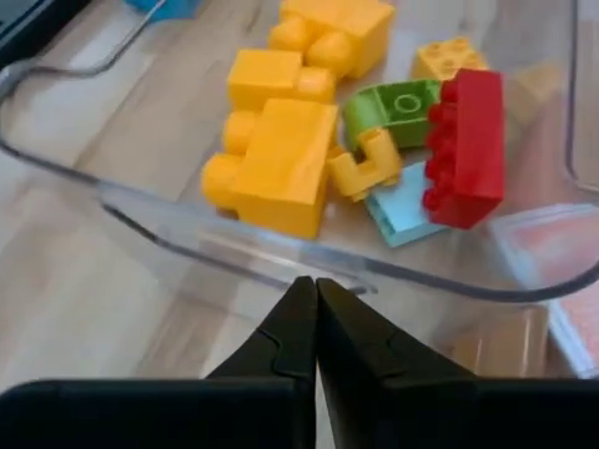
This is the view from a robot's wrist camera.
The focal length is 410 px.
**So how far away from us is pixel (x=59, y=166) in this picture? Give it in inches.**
Approximately 9.4 in.

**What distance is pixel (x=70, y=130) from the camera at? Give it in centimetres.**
Approximately 25.5 cm.

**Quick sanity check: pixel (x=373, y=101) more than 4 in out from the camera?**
Yep.

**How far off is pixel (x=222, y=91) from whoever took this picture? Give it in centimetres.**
Approximately 27.0 cm.

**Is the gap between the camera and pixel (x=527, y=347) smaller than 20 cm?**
Yep.

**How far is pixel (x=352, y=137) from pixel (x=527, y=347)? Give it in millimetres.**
Approximately 130 mm.

